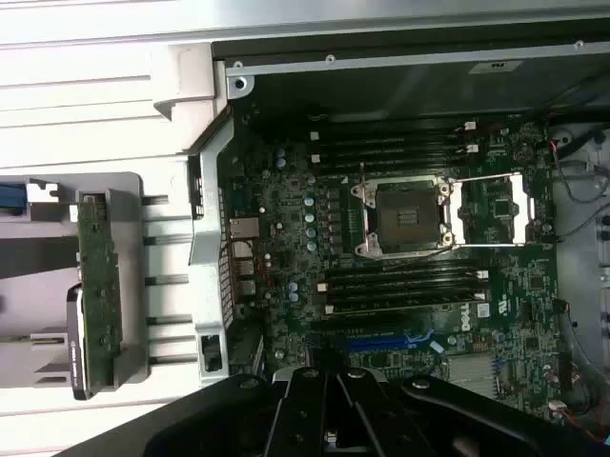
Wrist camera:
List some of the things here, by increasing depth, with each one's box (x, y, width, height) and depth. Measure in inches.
green computer motherboard: [221, 118, 338, 300], 13.8 in
blue connector: [349, 328, 85, 24], 13.9 in
silver heatsink: [448, 354, 50, 45], 13.9 in

